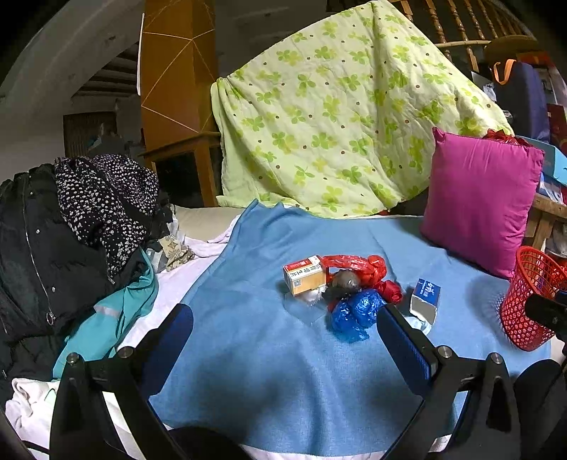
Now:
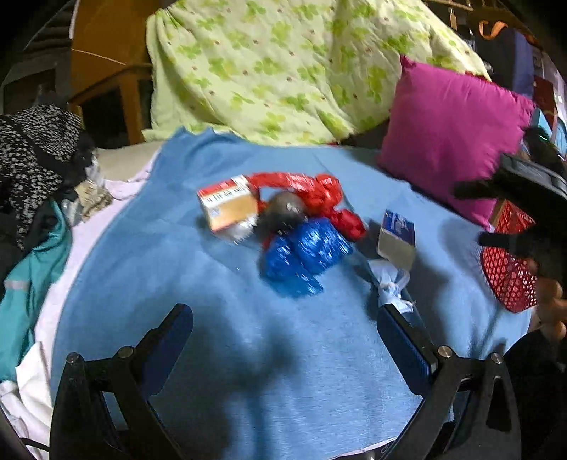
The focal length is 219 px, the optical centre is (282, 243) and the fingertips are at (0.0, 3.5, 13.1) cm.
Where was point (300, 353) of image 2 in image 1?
[351, 379]
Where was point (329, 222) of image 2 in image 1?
[376, 292]
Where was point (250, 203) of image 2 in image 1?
[322, 277]
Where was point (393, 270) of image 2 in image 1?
[419, 324]
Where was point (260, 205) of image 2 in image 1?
[328, 277]
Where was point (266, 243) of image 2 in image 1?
[332, 306]
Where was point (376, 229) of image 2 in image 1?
[410, 294]
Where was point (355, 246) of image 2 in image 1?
[395, 307]
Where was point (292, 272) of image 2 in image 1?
[350, 326]
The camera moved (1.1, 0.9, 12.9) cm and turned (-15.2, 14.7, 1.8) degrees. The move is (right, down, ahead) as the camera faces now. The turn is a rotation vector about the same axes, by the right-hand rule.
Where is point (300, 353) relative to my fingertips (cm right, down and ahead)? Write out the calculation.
In image 1: (351, 379)
Lens distortion: too large to triangulate
Depth ≈ 20.6 cm
Right of the camera ≈ 1.8 cm
Down from the camera ≈ 11.5 cm
Offset = (right, down, depth) - fingertips = (1.8, 11.5, 20.6) - (0.0, 3.5, 13.1) = (1.8, 8.0, 7.5) cm
Between the fingers? no
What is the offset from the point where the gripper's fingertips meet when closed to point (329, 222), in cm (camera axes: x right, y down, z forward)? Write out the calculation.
In image 1: (376, 292)
Lens distortion: too large to triangulate
Depth ≈ 27.5 cm
Right of the camera = (x - centre x) * depth / focal length = (329 - 282) * 27.5 / 219 = 5.9 cm
Down from the camera = (y - centre y) * depth / focal length = (222 - 243) * 27.5 / 219 = -2.6 cm
Offset = (right, down, depth) - fingertips = (5.9, -2.6, 27.5) - (0.0, 3.5, 13.1) = (5.9, -6.1, 14.4) cm
Between the fingers? no
